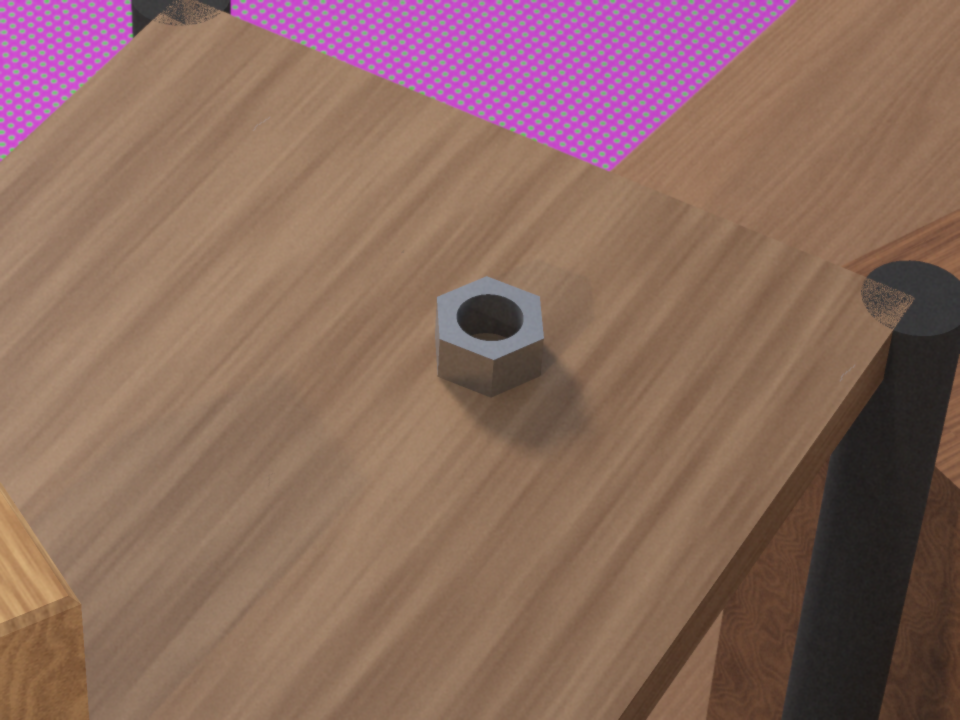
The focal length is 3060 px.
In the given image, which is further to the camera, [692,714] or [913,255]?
[692,714]

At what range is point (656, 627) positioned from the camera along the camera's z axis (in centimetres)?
52.9

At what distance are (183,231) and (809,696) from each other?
0.18m

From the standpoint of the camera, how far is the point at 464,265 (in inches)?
23.29

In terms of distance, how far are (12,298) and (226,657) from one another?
0.318 ft

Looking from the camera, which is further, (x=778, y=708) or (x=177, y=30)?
(x=778, y=708)

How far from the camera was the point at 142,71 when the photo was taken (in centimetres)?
62.8

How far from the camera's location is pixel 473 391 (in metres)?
0.57

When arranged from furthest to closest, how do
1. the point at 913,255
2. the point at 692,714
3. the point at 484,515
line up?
1. the point at 692,714
2. the point at 913,255
3. the point at 484,515

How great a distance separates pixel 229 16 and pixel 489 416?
0.414 feet

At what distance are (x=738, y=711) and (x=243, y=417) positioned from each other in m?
0.25

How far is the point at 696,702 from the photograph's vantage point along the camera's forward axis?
0.94m

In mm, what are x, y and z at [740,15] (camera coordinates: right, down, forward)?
(221, -293, 2602)

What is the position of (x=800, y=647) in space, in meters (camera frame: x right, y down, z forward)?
(0.069, 0.062, 0.661)

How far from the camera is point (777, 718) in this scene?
2.481 ft

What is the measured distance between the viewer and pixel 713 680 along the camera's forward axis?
77.6 centimetres

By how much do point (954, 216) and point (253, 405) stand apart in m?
0.22

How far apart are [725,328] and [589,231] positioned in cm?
3.6

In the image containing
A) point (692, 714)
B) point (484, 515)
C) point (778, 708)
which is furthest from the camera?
point (692, 714)

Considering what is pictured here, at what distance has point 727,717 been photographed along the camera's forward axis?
77.8 centimetres

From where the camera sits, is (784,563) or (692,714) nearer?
(784,563)

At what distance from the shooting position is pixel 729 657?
0.76 m

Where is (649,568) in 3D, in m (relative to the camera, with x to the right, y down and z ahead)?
(0.030, 0.037, 0.539)
